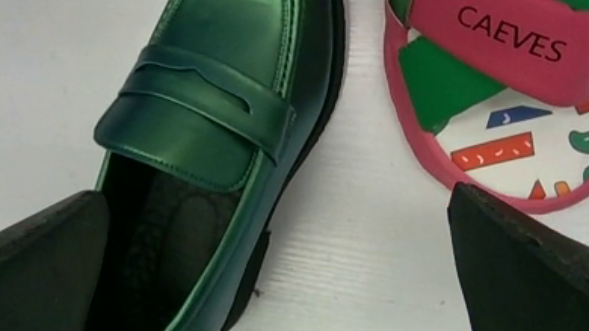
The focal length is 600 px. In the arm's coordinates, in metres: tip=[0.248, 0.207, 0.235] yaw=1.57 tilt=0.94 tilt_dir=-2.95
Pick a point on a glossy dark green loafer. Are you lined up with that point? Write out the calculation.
Glossy dark green loafer: at (225, 105)
Going straight down, the gripper lands at: (382, 171)
Error right in the picture ≈ -0.067 m
Error up in the picture ≈ 0.036 m
Picture right, in the arm's axes = (cos(yaw), sin(yaw)) = (cos(1.57), sin(1.57)) = (0.001, 1.000)
Picture up, in the arm's axes = (-sin(yaw), cos(yaw)) = (-1.000, 0.001)
Move = error right * picture right + error up * picture up = -0.067 * (0.001, 1.000) + 0.036 * (-1.000, 0.001) = (-0.036, -0.067) m
Goal = tip + move = (0.248, 0.207) + (-0.036, -0.067) = (0.212, 0.140) m
Length of the move = sqrt((-0.036)^2 + (-0.067)^2) = 0.076 m
Lined up (within 0.02 m)? 0.076 >= 0.02, so no
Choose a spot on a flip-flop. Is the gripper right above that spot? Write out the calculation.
Flip-flop: at (497, 68)
Going straight down, the gripper lands at: (382, 171)
Error right in the picture ≈ 0.062 m
Error up in the picture ≈ 0.048 m
Picture right, in the arm's axes = (cos(yaw), sin(yaw)) = (cos(1.57), sin(1.57)) = (0.001, 1.000)
Picture up, in the arm's axes = (-sin(yaw), cos(yaw)) = (-1.000, 0.001)
Move = error right * picture right + error up * picture up = 0.062 * (0.001, 1.000) + 0.048 * (-1.000, 0.001) = (-0.048, 0.062) m
Goal = tip + move = (0.248, 0.207) + (-0.048, 0.062) = (0.200, 0.269) m
Length of the move = sqrt((-0.048)^2 + 0.062^2) = 0.078 m
Lined up (within 0.02 m)? 0.078 >= 0.02, so no
